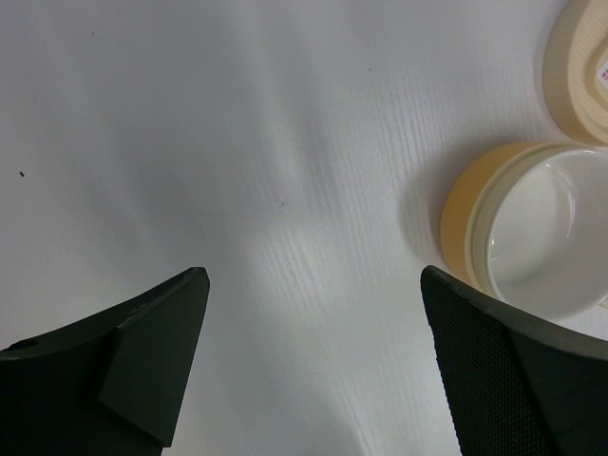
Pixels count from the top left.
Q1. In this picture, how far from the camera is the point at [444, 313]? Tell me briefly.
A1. Close to 4.9 inches.

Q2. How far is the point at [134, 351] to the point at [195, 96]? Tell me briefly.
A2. That's roughly 6.5 inches.

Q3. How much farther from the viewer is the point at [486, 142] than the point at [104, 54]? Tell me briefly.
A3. 2.1 inches, approximately.

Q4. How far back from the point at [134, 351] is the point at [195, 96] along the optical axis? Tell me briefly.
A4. Around 4.9 inches deeper.

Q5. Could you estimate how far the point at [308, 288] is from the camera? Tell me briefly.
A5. The point at [308, 288] sits about 10.2 inches away.

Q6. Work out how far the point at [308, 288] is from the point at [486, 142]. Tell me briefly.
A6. Close to 6.3 inches.

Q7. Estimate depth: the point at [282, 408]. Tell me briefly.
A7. Depth: 11.0 inches.

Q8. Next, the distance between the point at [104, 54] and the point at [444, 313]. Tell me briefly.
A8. That's roughly 8.5 inches.

